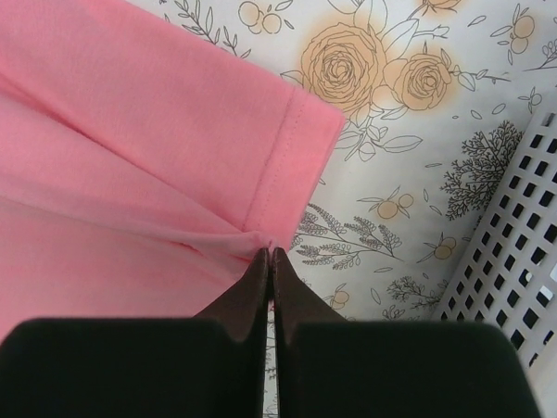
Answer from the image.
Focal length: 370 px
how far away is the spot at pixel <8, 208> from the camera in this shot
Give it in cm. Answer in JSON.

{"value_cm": 17.1}

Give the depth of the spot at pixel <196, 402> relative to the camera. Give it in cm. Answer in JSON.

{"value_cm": 3.1}

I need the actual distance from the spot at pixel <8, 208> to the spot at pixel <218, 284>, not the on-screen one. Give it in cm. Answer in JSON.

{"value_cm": 10.8}

